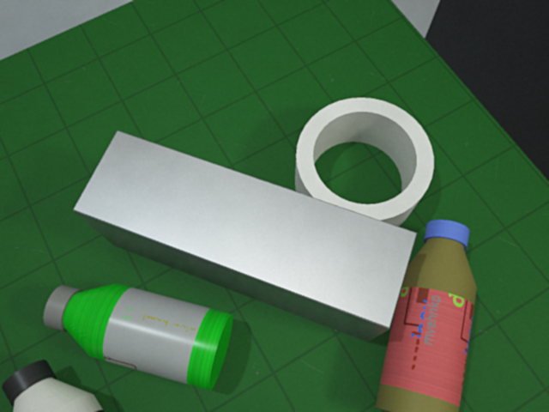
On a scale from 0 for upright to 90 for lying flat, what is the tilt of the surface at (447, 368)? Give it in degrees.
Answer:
70
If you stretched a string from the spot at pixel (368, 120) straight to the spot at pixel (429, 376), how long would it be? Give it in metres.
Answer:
0.191
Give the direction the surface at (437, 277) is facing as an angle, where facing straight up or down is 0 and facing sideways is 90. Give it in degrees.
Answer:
16
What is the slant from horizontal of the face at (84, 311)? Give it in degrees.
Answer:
28
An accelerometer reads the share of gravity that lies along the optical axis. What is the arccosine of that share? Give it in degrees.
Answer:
21
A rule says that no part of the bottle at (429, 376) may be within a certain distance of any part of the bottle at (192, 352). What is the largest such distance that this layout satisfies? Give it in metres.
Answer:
0.108
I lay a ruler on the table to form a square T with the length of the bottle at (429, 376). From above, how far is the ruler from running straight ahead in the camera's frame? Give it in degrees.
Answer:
74
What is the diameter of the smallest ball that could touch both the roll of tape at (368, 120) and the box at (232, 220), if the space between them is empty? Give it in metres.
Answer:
0.007
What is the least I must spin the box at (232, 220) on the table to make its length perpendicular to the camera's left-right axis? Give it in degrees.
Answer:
67
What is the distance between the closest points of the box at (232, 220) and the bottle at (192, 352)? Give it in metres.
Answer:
0.019
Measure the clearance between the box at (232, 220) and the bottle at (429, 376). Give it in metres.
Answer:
0.007
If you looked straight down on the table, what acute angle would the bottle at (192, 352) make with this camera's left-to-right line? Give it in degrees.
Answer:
15
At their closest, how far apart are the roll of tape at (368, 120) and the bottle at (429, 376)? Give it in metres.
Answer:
0.015
